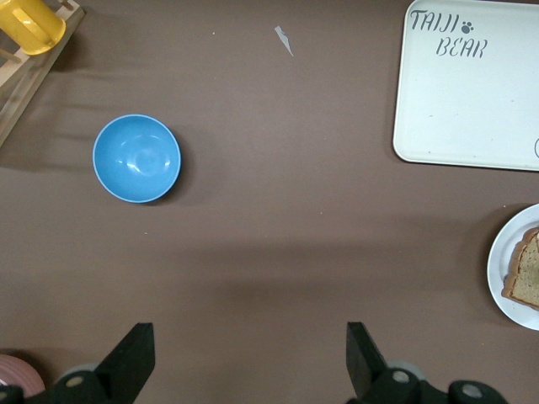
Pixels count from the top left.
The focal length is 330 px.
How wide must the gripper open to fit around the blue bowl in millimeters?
Side to side, the width of the blue bowl is about 131 millimeters.
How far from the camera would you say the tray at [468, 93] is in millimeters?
The tray at [468, 93] appears at a camera distance of 543 millimeters.
